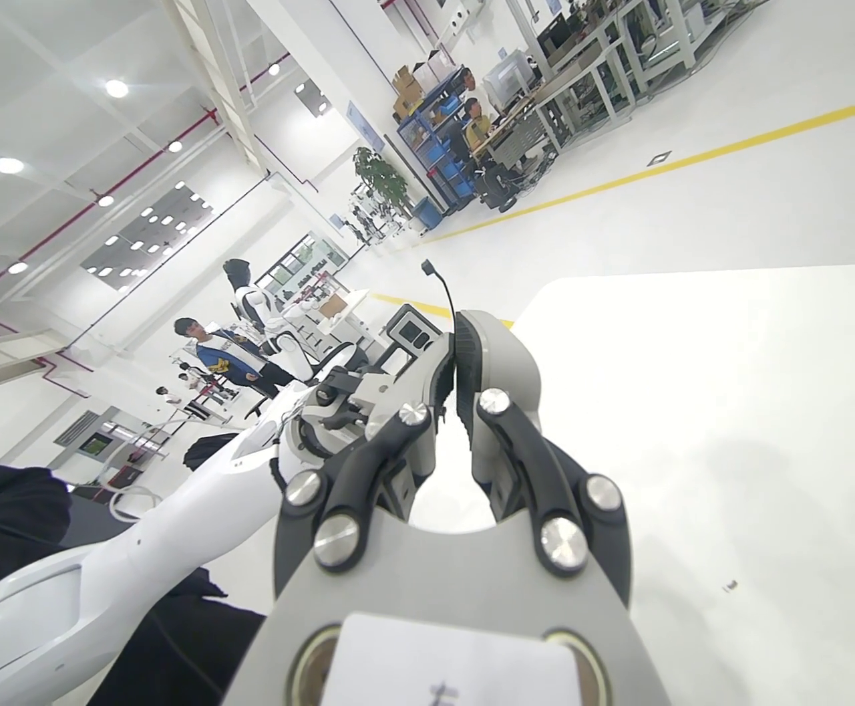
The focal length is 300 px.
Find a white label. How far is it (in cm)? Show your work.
Pixel: (387, 660)
Opposite edges: (333, 659), (574, 659)
Size in pixels = 574 - 333 = 241 px
Real size ≈ 3.6 cm
Depth = focal length × real size / size in pixels = 300 × 3.6 / 241 = 4.5 cm
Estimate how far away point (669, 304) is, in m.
0.473
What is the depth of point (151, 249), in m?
5.169
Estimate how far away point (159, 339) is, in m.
5.181
